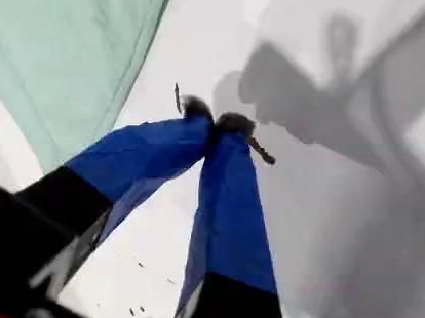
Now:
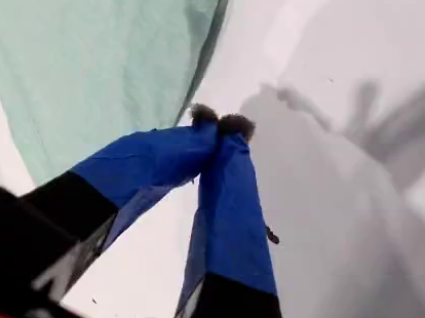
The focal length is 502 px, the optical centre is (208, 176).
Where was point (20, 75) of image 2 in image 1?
out of view
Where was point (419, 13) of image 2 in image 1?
out of view
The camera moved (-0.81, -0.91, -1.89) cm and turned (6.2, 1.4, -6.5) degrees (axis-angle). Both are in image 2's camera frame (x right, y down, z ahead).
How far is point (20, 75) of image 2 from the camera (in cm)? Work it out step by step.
Match in image 1: out of view, so can't triangulate
Depth ≈ 36.8 cm
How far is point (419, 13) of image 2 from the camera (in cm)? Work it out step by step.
Match in image 1: out of view, so can't triangulate
Depth ≈ 19.2 cm
